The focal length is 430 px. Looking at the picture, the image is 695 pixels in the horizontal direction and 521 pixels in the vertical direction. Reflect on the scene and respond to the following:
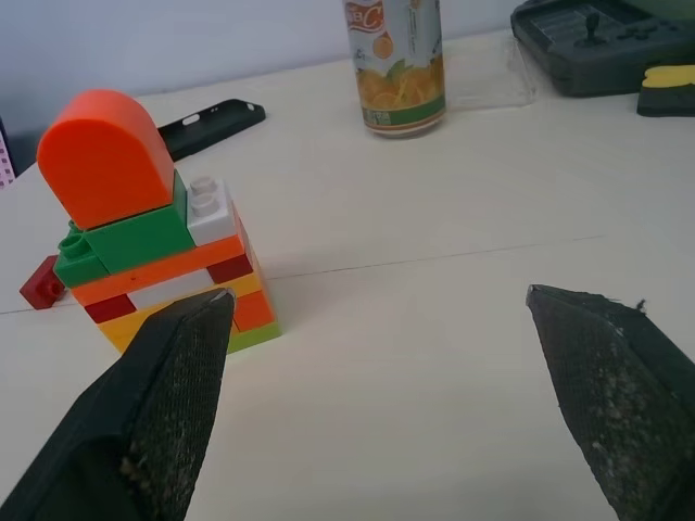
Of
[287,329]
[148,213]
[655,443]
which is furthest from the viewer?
[287,329]

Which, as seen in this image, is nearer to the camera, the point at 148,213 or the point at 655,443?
the point at 655,443

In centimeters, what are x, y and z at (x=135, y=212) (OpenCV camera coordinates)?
(-7.7, -1.9, 15.6)

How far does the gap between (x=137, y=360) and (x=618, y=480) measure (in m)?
0.08

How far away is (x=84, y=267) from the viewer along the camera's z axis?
163 mm

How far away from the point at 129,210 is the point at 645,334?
15.6cm

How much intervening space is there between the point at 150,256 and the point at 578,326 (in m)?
0.15

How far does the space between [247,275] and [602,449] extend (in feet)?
0.47

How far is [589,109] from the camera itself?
0.32m

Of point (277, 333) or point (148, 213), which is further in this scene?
point (277, 333)

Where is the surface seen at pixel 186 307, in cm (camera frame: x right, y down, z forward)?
(-3.1, 0.8, 8.3)

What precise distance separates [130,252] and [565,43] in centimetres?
36.0

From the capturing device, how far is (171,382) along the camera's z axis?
0.07 meters

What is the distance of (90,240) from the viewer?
0.515ft

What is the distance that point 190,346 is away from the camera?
75 mm

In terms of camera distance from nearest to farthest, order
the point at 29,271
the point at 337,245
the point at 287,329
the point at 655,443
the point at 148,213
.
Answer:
1. the point at 655,443
2. the point at 148,213
3. the point at 287,329
4. the point at 337,245
5. the point at 29,271

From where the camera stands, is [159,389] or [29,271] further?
[29,271]

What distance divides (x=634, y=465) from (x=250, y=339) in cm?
16.4

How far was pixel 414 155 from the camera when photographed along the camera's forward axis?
30.7cm

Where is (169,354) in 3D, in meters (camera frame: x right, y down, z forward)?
(-0.028, 0.014, 0.068)

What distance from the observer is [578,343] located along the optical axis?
8.0 centimetres

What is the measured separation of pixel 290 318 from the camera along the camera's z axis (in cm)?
20.6

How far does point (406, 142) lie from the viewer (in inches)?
12.88
